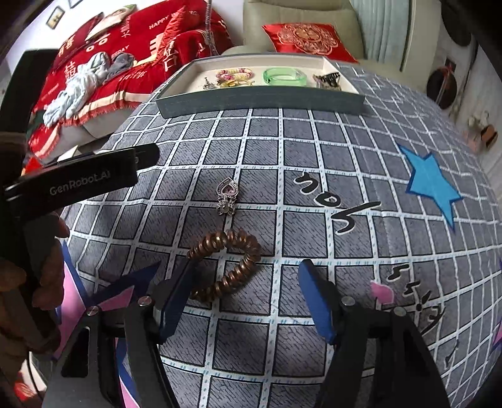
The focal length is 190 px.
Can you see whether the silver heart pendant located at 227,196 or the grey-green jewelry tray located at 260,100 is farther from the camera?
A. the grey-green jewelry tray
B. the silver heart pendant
A. the grey-green jewelry tray
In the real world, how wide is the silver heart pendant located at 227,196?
1.7 centimetres
